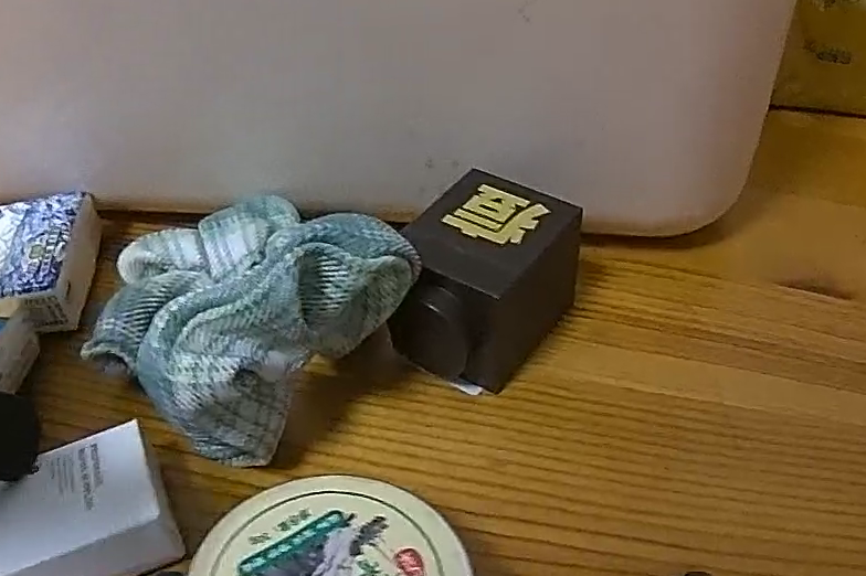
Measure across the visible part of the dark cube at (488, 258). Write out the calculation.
Actual size ≈ 5.1 cm
Opposite edges: (447, 380), (515, 183)
Size in the image = √((515 - 447)² + (380 - 183)²) = 208 px
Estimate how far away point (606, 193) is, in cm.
21.1
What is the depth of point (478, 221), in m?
0.192
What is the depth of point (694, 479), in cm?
17.9
